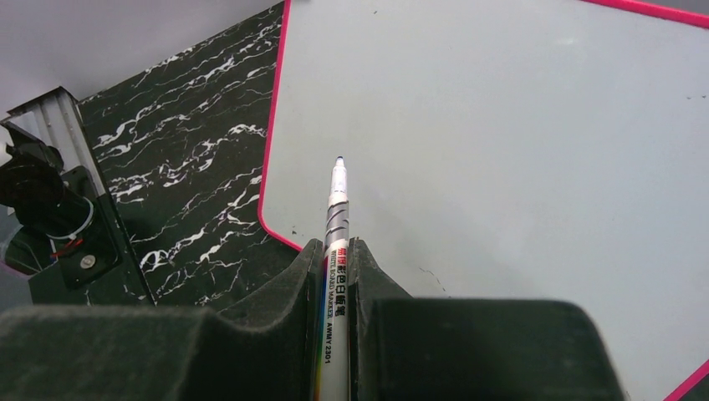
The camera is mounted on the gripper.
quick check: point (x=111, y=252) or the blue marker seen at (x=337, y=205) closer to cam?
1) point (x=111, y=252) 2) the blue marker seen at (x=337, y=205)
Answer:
2)
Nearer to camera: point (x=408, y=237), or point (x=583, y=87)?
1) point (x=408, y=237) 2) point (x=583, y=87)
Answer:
2)
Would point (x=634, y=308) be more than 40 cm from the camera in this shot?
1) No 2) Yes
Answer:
1)
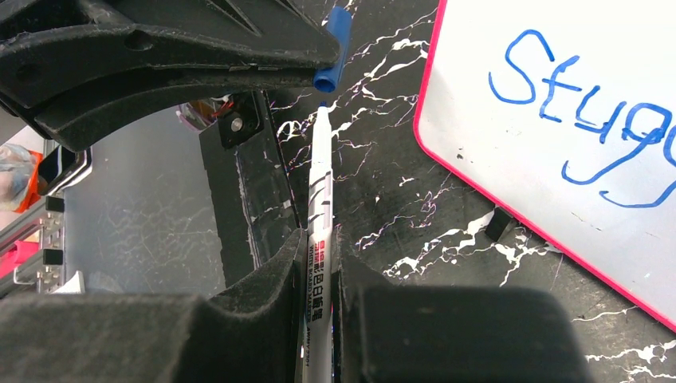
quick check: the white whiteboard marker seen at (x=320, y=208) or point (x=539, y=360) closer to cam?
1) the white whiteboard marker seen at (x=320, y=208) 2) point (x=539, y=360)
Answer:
2)
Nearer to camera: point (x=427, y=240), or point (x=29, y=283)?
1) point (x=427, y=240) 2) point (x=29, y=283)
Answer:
1)
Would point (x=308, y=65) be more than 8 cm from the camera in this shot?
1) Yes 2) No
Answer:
1)
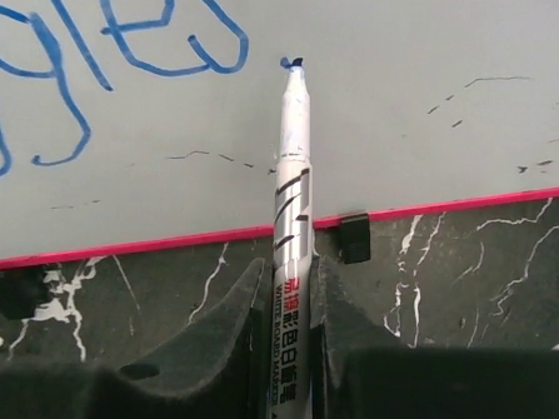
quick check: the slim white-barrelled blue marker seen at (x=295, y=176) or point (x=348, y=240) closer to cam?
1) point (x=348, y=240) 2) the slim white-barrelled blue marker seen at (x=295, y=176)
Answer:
2)
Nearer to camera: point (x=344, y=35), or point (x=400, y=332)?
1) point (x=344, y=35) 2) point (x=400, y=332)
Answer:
1)
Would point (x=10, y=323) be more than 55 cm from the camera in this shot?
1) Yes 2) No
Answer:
2)
